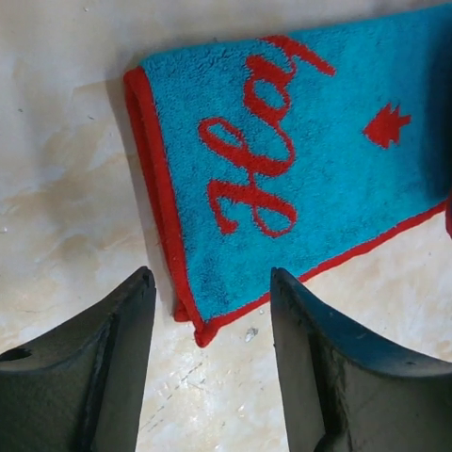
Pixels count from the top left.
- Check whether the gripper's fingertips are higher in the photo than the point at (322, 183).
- No.
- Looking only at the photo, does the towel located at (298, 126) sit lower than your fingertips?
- No.
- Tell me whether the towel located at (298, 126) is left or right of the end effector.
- For the towel located at (298, 126), it's right.
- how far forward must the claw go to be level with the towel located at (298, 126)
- The towel located at (298, 126) is 73 millimeters ahead.
